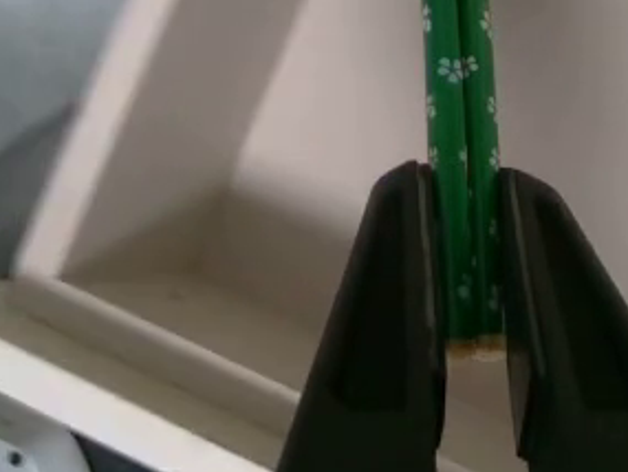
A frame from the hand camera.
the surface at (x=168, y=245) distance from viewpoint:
0.398 metres
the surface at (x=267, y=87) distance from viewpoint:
0.429 metres
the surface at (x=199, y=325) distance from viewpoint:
0.330 metres
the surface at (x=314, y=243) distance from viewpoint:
0.424 metres
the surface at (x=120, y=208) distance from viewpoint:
0.342 metres
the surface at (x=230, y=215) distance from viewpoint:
0.438 metres
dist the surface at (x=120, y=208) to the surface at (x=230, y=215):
0.103 metres
